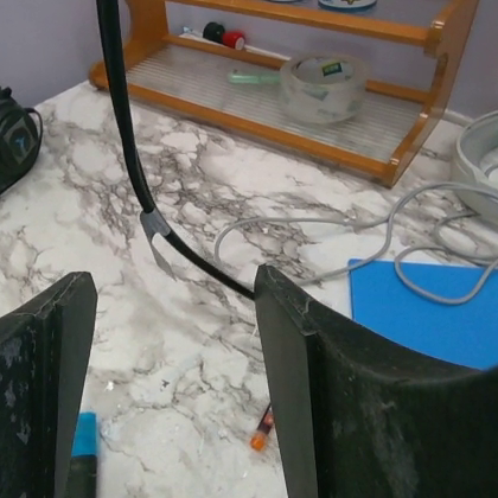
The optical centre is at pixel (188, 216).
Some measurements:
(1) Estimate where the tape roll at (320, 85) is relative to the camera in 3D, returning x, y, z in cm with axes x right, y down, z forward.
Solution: (16.4, -16.3, 57.7)
